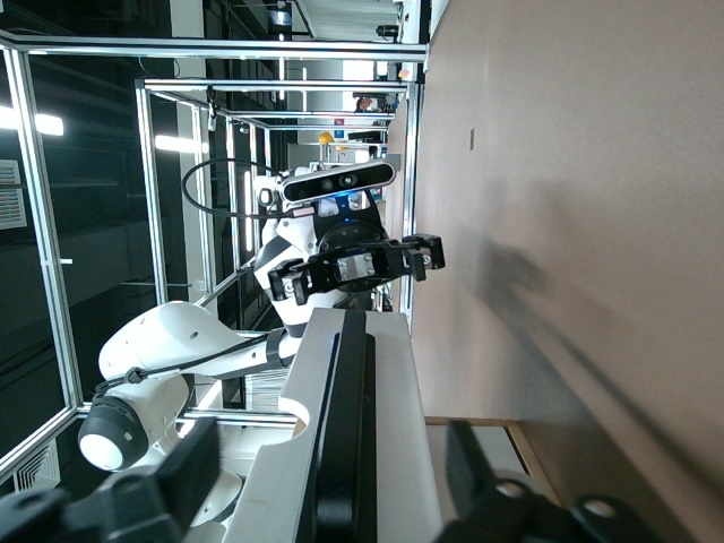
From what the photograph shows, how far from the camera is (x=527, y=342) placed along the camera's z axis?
0.384m

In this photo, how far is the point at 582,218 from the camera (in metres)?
0.291

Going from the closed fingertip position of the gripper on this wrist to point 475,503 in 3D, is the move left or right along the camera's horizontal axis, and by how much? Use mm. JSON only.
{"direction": "right", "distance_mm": 38}

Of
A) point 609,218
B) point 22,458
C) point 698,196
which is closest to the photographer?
point 698,196

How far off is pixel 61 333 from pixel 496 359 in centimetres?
150.8

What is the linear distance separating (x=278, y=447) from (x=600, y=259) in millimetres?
215

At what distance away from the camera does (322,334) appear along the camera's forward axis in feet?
0.885

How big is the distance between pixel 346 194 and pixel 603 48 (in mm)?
202

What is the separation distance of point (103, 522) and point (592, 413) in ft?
0.875

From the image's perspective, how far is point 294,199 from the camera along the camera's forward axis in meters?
0.356

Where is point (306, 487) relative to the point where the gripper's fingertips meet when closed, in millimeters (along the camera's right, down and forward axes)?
(-11, 19, -3)

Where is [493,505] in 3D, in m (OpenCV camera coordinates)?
(0.031, 0.055, 0.103)

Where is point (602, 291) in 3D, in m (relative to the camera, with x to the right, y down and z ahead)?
(0.144, 0.011, 0.264)

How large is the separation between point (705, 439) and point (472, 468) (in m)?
0.129

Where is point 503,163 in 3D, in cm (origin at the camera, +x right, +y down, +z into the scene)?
(14.9, -11.8, 46.7)

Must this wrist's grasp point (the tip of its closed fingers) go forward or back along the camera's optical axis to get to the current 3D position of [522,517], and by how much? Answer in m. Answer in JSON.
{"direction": "back", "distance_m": 0.065}

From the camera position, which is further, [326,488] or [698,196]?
[698,196]

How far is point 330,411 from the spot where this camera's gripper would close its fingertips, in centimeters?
1.7

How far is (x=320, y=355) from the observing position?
24.8 centimetres

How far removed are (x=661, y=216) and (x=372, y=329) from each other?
0.164m

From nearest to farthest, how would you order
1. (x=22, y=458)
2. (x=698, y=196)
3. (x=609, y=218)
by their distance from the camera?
1. (x=698, y=196)
2. (x=609, y=218)
3. (x=22, y=458)

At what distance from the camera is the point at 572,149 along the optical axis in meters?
0.307

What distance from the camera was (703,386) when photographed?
0.596ft

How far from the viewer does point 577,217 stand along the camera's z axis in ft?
0.979

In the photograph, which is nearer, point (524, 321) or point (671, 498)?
point (671, 498)

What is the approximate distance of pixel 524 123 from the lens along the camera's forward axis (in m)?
0.409
